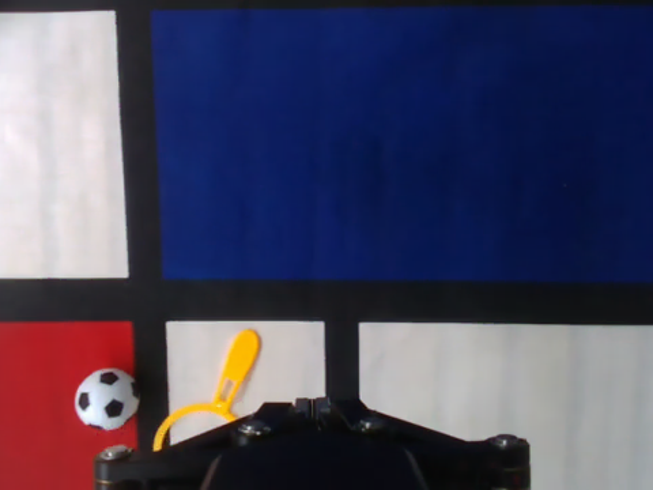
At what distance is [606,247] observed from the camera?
370mm

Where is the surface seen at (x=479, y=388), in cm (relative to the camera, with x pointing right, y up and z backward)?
(9.5, -8.9, -38.2)

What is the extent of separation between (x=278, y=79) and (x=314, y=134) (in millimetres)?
39

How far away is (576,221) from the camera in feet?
1.211

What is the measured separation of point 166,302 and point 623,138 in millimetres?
292

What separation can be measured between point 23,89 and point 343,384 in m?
0.264

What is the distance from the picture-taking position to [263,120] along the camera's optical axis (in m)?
0.368

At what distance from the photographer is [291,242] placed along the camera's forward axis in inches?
14.78

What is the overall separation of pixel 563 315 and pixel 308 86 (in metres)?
0.207

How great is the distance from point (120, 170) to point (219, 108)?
0.072 metres

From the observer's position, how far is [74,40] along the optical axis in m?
0.366

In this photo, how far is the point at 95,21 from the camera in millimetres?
364

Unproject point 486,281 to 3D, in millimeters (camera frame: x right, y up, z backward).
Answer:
(97, -22, -375)

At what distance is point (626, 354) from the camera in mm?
376

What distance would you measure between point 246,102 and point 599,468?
31.2 cm

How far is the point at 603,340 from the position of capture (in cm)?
37.6

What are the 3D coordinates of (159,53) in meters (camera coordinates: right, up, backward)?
(-0.099, 0.114, -0.366)

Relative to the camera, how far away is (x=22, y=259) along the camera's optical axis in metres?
0.381
